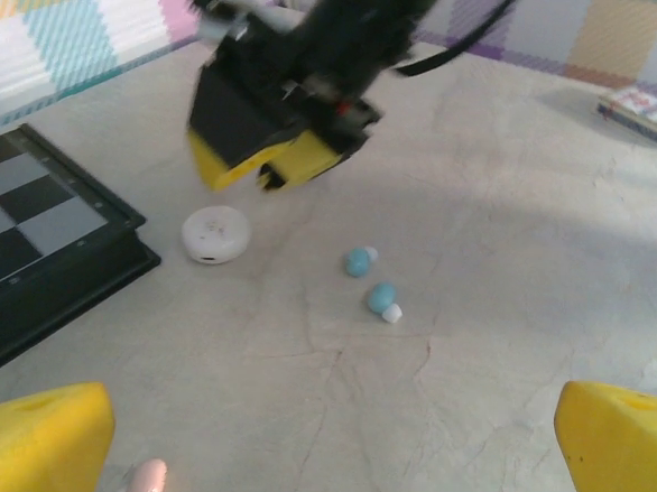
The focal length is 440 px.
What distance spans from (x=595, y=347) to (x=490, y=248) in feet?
0.32

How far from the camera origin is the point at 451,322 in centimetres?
28.3

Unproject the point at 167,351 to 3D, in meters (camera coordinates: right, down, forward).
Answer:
(-0.097, 0.064, 0.266)

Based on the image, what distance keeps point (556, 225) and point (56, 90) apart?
54.8 centimetres

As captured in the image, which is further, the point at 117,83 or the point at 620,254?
the point at 117,83

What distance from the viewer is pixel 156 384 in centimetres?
25.1

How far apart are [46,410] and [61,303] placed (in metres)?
0.23

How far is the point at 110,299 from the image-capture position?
292 mm

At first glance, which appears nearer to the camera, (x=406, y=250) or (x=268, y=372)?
(x=268, y=372)

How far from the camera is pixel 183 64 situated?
55.2cm

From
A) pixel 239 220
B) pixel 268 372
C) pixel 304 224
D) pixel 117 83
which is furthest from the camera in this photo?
pixel 117 83

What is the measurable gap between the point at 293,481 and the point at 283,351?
73 millimetres

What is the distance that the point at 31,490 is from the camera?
0.231 ft

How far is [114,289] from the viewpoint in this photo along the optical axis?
11.57 inches

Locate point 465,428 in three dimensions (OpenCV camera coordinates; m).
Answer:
(0.073, 0.098, 0.235)

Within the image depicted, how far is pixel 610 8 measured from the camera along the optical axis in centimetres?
53.9

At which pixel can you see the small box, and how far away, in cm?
(649, 115), 43.6 cm

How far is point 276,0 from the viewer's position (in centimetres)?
75.6
